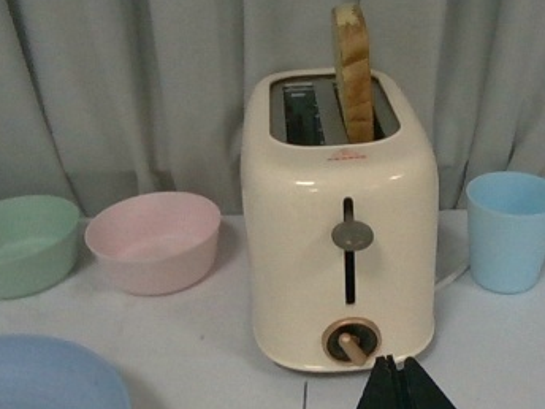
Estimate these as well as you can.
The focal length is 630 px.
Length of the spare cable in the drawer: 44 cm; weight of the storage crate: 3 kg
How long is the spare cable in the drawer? The spare cable is 44 cm long.
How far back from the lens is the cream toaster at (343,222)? 37.0 centimetres.
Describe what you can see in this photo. A cream toaster with a slice of bread sticking out of the top stands on a white surface in front of a grey curtain. A green bowl and a pink bowl are to its left, with part of a blue plate nearer the camera, and a light blue cup is to its right. The dark tips of a gripper show at the bottom edge.
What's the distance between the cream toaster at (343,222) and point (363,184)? 2.7 centimetres.
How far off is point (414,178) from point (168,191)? 31.5 centimetres.
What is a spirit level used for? A spirit level is used to check whether a surface is perfectly horizontal or vertical.
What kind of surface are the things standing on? They are standing on a plain white surface.
